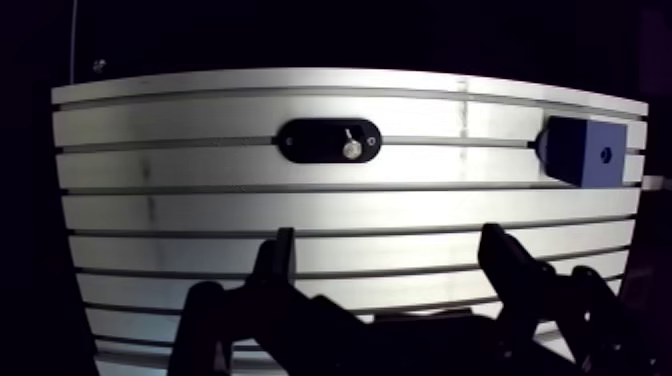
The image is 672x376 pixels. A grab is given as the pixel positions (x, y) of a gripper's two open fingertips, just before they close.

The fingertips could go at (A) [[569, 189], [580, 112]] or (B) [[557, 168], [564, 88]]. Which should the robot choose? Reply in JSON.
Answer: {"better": "A", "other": "slips"}

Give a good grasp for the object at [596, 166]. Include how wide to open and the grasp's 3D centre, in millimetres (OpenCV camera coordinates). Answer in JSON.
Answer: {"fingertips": [[575, 188], [576, 112]], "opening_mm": 89, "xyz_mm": [295, -47, 370]}

